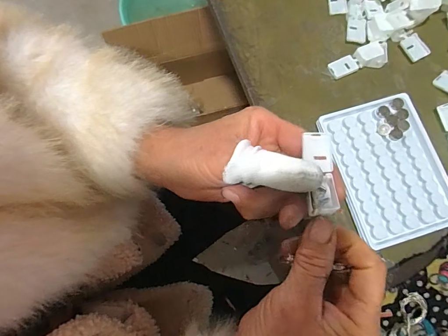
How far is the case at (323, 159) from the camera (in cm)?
21.3
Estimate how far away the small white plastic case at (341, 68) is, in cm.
33.7
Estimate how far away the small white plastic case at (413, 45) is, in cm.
34.4
